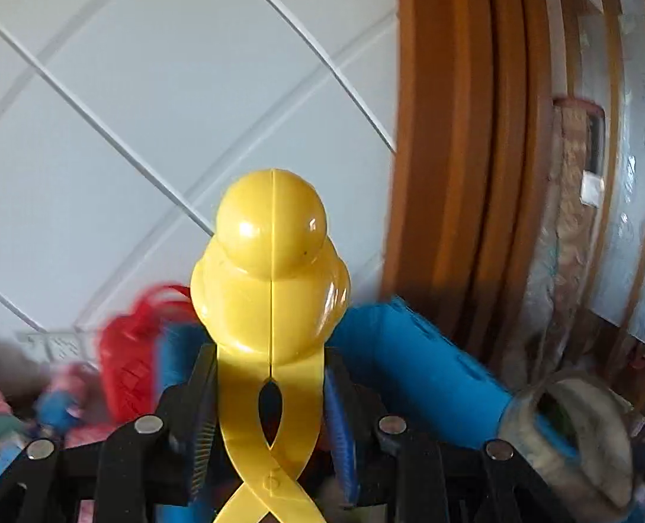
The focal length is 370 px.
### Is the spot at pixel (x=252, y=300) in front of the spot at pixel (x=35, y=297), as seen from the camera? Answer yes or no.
yes

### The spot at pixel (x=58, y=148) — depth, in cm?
53.9 cm

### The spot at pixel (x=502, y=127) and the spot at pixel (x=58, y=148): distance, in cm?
99.7 cm

